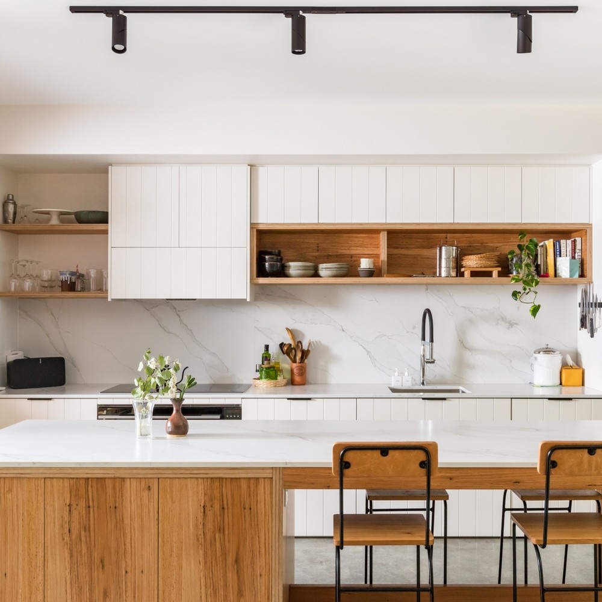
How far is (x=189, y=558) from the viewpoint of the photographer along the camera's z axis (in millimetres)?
2250

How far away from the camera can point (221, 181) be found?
409 centimetres

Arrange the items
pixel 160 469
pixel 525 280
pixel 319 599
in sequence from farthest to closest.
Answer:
pixel 525 280 > pixel 319 599 > pixel 160 469

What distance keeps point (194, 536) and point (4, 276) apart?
111 inches

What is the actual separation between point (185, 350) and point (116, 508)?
2312 millimetres

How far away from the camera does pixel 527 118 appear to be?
3852 millimetres

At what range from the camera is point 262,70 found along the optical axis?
3260mm

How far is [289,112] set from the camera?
12.7ft

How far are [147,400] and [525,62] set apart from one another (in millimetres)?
2481

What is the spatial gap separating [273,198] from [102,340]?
1.64 meters

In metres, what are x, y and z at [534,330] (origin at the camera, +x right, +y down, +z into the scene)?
(1.70, 0.21, 4.50)

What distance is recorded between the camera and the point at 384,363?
178 inches

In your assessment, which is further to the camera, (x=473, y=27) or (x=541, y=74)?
(x=541, y=74)

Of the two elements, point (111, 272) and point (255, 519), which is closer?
point (255, 519)

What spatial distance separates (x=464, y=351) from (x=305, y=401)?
132cm

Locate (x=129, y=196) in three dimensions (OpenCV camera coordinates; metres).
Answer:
(-1.14, -0.69, 4.09)

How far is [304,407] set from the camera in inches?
156

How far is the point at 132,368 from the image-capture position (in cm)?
452

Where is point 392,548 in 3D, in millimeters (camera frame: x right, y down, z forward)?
(552, 1485, 3719)

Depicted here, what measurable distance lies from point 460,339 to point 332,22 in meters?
2.56

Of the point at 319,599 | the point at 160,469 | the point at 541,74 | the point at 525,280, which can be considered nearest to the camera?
the point at 160,469

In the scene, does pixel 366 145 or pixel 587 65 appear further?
pixel 366 145

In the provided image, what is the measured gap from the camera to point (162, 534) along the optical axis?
2256mm
